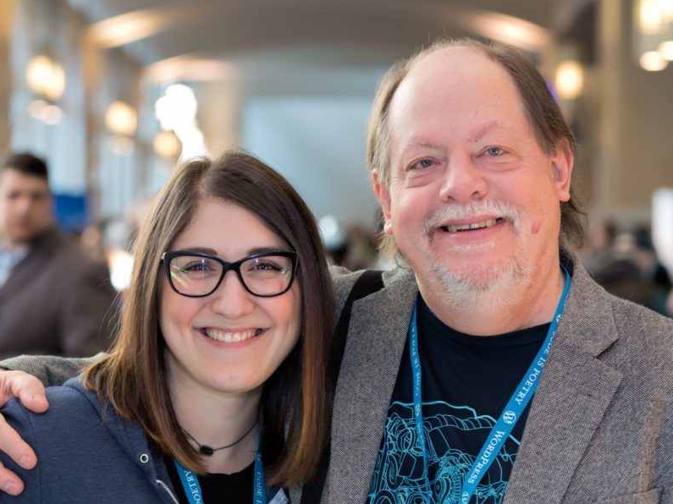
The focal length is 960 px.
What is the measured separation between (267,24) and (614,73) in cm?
1149

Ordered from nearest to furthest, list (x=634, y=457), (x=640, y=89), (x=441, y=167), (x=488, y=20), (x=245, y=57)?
(x=634, y=457), (x=441, y=167), (x=640, y=89), (x=488, y=20), (x=245, y=57)

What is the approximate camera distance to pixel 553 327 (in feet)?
6.17

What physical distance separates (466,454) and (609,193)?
15914 mm

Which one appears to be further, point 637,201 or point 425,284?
point 637,201

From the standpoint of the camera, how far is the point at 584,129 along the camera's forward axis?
20.6m

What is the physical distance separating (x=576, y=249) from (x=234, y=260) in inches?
31.5

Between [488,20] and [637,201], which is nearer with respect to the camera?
[637,201]

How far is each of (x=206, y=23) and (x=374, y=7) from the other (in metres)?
4.59

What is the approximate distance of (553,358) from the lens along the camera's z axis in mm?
1812

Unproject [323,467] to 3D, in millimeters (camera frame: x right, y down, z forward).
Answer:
(-26, 444, 1978)

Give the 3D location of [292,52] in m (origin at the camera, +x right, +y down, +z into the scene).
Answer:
(-1.34, -6.11, 29.23)

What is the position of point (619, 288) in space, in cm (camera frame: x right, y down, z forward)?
(156, 20, 524)

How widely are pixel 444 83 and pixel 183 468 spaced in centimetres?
95

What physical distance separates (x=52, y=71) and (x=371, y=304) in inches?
438

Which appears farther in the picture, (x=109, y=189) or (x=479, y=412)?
(x=109, y=189)

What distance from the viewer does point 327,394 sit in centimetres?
202

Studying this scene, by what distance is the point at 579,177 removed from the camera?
7.42ft

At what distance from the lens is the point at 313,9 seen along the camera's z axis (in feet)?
79.5

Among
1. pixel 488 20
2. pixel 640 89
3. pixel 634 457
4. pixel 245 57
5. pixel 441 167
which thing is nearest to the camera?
pixel 634 457

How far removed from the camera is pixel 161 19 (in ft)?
77.0

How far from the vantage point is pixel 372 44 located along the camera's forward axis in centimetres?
2784

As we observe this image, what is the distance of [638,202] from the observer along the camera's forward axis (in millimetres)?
16759
